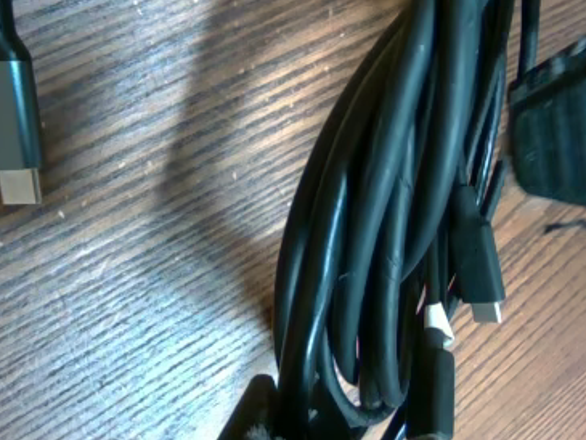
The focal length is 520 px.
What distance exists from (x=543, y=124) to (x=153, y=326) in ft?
0.332

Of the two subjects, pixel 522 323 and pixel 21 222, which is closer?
pixel 21 222

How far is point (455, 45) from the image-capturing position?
0.084 m

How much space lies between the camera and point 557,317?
22.3cm

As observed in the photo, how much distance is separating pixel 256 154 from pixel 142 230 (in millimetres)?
34

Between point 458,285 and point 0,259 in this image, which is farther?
point 458,285

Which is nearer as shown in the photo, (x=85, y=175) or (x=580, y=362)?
(x=85, y=175)

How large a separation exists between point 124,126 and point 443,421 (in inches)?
4.23

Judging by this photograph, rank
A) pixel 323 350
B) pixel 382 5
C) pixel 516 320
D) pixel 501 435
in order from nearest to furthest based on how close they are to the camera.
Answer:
1. pixel 323 350
2. pixel 382 5
3. pixel 516 320
4. pixel 501 435

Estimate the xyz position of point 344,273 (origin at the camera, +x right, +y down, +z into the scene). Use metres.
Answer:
(0.009, 0.009, 0.092)

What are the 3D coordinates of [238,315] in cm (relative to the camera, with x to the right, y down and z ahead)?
(-1.5, 2.7, 14.5)

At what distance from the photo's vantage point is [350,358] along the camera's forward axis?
101 millimetres

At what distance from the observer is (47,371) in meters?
0.125

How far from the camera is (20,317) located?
0.118 m

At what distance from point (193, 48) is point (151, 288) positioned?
0.059m

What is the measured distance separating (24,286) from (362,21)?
105 millimetres

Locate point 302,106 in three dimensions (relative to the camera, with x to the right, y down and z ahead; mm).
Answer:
(3, -29, 136)

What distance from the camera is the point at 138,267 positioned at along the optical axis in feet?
0.419

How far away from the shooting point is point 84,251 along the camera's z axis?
120mm

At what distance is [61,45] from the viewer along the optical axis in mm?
106

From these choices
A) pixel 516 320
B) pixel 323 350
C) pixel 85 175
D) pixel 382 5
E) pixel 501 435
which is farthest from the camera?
pixel 501 435

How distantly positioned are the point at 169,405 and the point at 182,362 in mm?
13

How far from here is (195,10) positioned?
0.380ft
